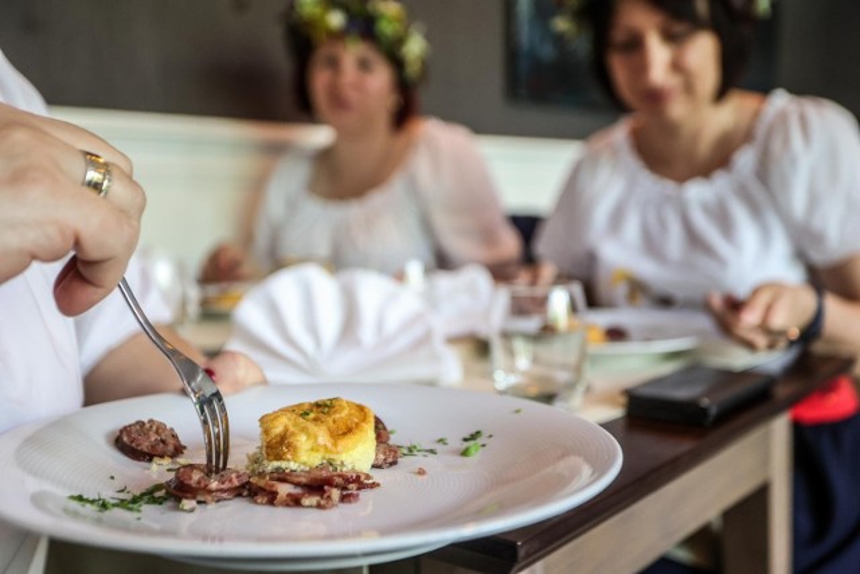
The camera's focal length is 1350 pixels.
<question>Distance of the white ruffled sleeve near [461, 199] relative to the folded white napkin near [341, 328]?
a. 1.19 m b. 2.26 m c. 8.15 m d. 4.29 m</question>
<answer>a</answer>
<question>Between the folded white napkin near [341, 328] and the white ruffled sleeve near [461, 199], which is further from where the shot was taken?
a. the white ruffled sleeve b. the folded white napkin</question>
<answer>a</answer>
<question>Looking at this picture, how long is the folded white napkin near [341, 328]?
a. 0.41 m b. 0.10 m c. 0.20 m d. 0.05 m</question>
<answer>c</answer>
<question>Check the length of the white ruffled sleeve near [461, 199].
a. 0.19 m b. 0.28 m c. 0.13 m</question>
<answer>b</answer>
